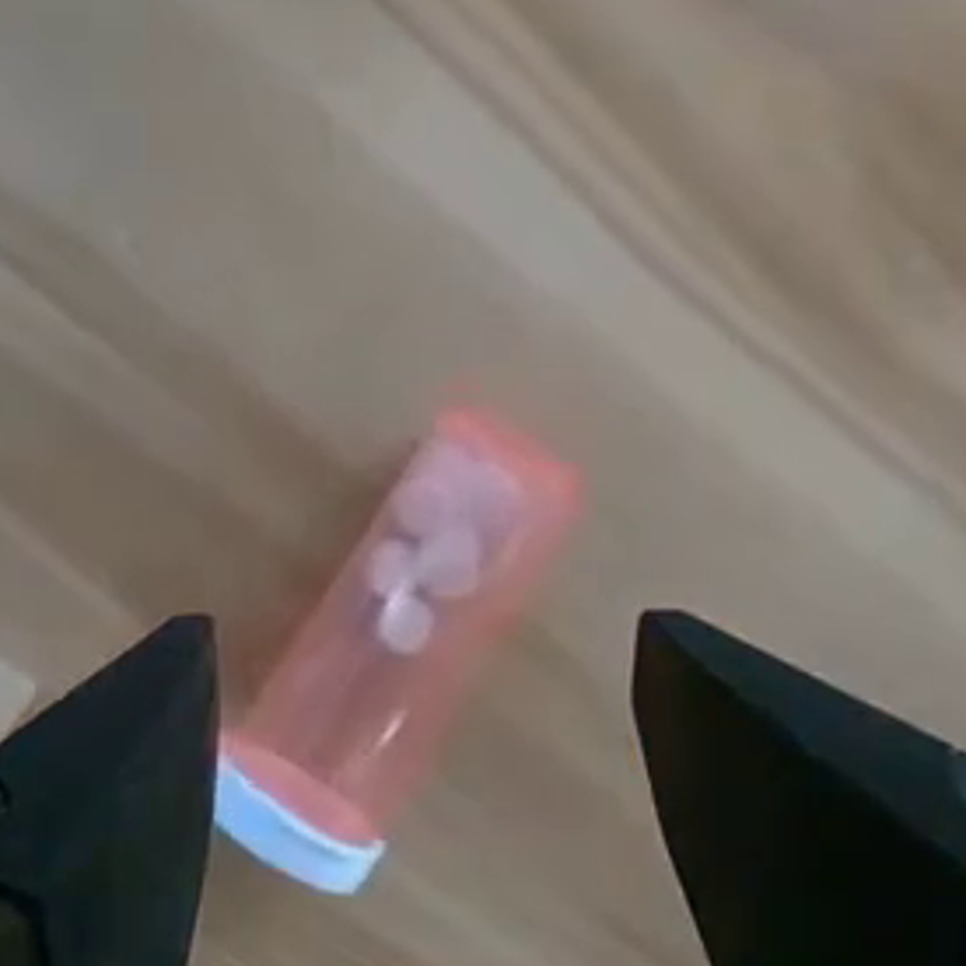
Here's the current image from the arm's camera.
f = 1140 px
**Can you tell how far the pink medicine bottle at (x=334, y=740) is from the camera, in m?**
0.165

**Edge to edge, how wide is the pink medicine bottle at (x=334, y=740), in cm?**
2.5

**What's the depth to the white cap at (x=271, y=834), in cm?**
15.1

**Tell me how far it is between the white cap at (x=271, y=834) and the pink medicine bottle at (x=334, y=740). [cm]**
1.9

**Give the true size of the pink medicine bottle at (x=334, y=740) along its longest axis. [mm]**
68

